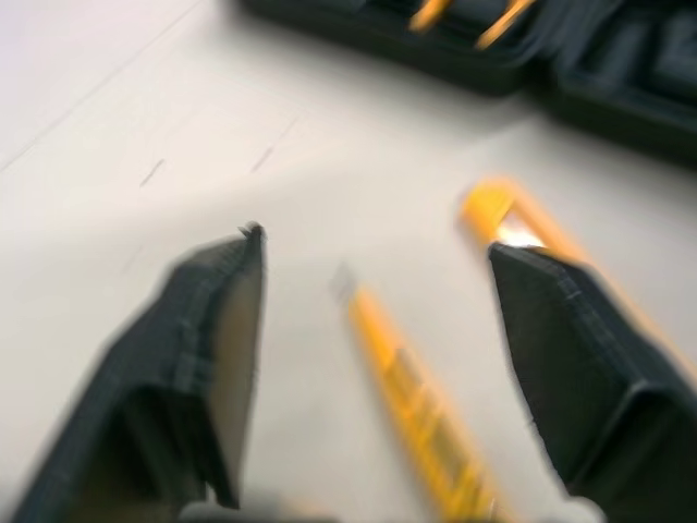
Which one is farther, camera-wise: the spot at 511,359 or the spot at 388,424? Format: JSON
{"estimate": "spot at 388,424"}
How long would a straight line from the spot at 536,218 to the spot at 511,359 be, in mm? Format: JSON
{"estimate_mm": 103}
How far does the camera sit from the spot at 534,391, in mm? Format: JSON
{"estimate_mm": 77}
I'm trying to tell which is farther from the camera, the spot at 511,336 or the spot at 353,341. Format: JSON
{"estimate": "spot at 353,341"}
